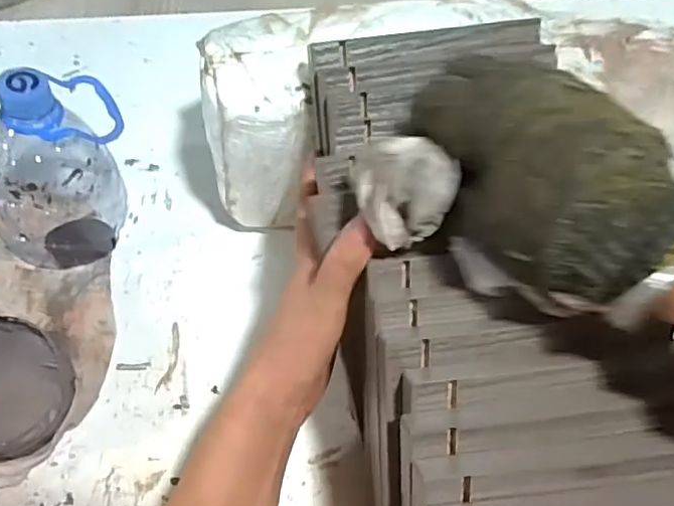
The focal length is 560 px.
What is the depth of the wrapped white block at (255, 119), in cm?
42.0
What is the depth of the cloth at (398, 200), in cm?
26.4
